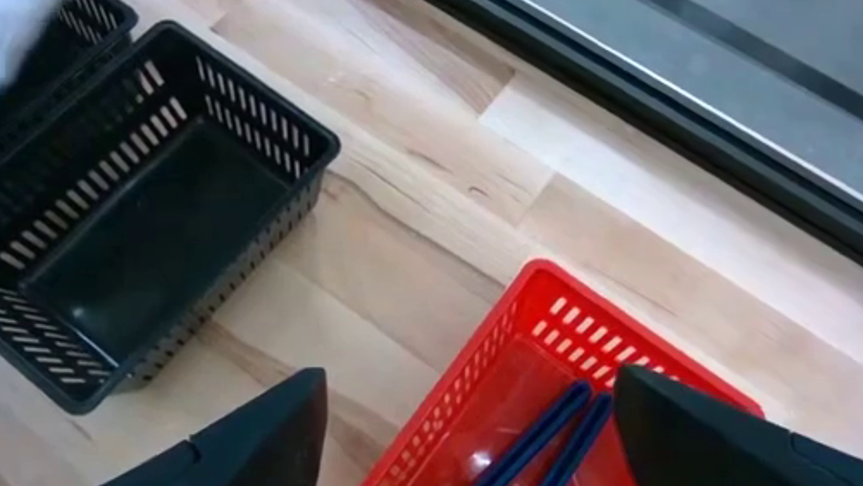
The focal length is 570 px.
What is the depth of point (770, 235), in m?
0.305
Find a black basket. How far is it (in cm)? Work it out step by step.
Location: (85, 255)
Edge pixels: (42, 128), (222, 299)
Size in pixels = √((222 − 42)² + (299 − 128)²) = 248 px
Real size ≈ 11.1 cm
Distance = focal length × real size ÷ size in pixels = 570 × 11.1 ÷ 248 = 25.5 cm
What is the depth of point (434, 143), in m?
0.313
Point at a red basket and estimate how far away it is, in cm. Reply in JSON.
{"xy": [557, 338], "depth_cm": 26.5}
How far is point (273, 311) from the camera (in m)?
0.279
